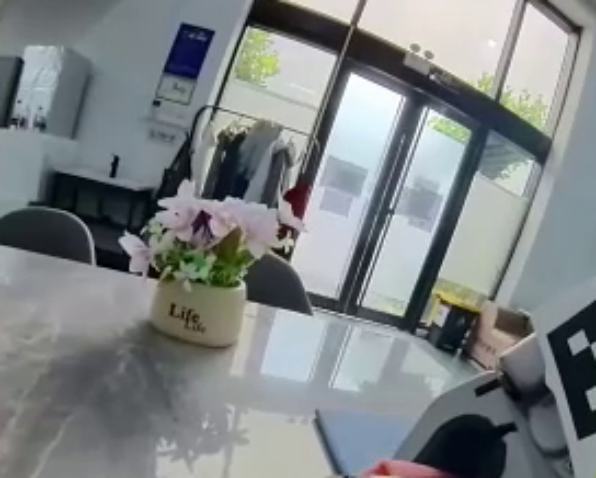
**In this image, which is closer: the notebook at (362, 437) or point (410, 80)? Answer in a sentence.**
Comparing the notebook at (362, 437) and point (410, 80), the smaller distance from the camera belongs to the notebook at (362, 437).

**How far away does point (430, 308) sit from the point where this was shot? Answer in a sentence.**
The estimated depth of point (430, 308) from the camera is 3.40 m.

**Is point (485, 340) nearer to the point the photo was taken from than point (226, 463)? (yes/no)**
no

